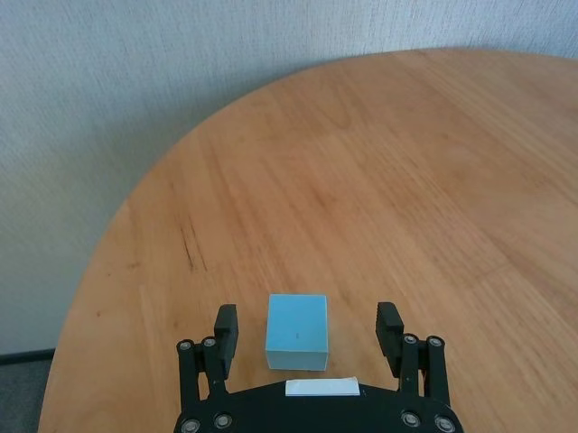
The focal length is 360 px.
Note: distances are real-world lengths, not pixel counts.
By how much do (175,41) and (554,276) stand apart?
0.388 metres

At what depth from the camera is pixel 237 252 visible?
9.43 inches

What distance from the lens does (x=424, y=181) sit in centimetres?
27.3

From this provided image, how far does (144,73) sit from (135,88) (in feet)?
0.077

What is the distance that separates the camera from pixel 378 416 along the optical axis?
0.342 ft

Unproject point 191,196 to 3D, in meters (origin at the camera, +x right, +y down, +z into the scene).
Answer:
(-0.072, -0.019, 0.274)

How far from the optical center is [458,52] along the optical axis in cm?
39.3

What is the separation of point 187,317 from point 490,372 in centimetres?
17.0

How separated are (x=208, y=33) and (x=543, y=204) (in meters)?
0.341

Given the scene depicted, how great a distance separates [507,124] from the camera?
0.312 m

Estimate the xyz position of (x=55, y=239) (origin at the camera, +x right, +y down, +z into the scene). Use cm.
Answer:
(-38.6, 3.3, 59.2)

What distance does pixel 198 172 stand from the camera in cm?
29.0

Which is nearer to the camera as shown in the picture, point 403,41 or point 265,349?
point 265,349

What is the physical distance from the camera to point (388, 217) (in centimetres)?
25.3

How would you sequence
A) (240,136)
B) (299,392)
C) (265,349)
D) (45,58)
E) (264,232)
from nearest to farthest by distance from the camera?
(299,392) → (265,349) → (264,232) → (240,136) → (45,58)

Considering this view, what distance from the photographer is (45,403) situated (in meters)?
0.185

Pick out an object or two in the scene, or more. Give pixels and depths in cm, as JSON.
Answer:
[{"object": "light blue block", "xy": [298, 332], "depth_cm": 17.2}]

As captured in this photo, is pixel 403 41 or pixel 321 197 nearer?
pixel 321 197
